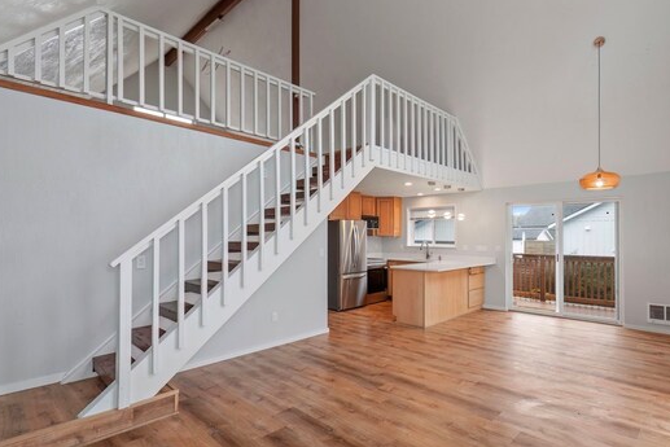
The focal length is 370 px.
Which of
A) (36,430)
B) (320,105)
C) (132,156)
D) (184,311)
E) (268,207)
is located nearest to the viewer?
(36,430)

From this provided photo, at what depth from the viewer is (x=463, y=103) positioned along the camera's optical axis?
529 centimetres

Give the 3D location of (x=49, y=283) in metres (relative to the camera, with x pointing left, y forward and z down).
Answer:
(2.27, 3.07, 0.48)

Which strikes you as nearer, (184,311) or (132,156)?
(184,311)

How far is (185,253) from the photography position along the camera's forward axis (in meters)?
3.81

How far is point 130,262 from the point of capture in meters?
2.53

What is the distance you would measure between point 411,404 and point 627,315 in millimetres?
4412

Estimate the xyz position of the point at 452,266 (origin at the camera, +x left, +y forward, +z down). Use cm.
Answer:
(-188, 572, 68)

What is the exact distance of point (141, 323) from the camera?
11.6ft

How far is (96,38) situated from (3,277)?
283cm

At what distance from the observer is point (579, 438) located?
230 cm

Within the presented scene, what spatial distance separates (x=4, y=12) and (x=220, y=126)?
196 centimetres

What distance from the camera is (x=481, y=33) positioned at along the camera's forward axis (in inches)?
174

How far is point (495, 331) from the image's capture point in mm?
5013

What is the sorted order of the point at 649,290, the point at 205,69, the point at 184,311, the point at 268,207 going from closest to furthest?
the point at 184,311 → the point at 268,207 → the point at 649,290 → the point at 205,69

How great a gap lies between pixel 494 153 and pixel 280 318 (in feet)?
13.6

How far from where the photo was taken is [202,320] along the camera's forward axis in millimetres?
2904

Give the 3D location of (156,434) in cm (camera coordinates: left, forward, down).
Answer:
(119, 251, 142)

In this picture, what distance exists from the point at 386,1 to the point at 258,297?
164 inches

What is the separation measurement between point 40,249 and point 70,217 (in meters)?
0.32

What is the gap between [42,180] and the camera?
3049 millimetres

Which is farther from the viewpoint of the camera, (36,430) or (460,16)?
(460,16)

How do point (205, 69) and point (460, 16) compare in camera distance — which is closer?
point (460, 16)
